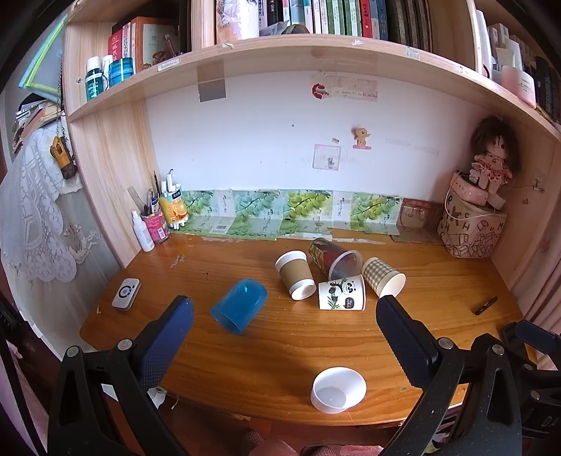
> Can the camera see the blue plastic cup right now? (yes/no)
yes
> Compared with the white cup at (338, 389), is the spot at pixel (250, 129) closer to the camera? (yes/no)
no
> Does this frame include the brown sleeved cup? (yes/no)
yes
